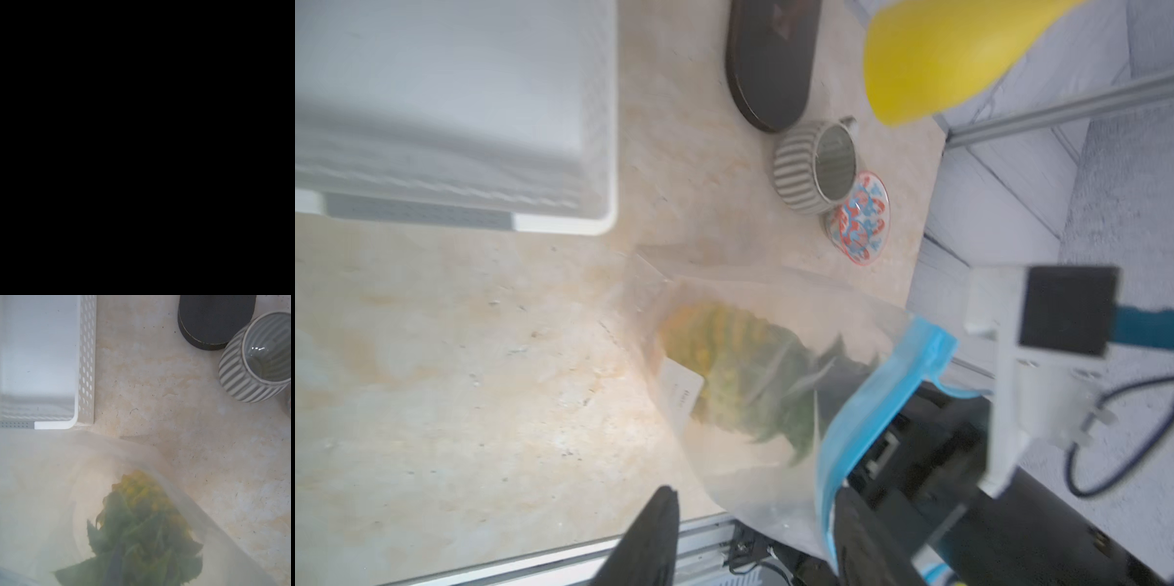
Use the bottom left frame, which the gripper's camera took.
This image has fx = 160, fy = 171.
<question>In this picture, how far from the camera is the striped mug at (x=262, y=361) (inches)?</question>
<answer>9.9</answer>
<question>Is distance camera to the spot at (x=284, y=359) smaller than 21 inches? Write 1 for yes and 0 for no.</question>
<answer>1</answer>
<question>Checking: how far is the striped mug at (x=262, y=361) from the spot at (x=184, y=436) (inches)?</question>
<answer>5.9</answer>
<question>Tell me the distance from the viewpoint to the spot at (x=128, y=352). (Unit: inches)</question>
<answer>11.7</answer>
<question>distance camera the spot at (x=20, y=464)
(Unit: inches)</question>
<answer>12.0</answer>
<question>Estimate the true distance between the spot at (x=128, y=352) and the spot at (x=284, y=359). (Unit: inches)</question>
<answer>9.0</answer>
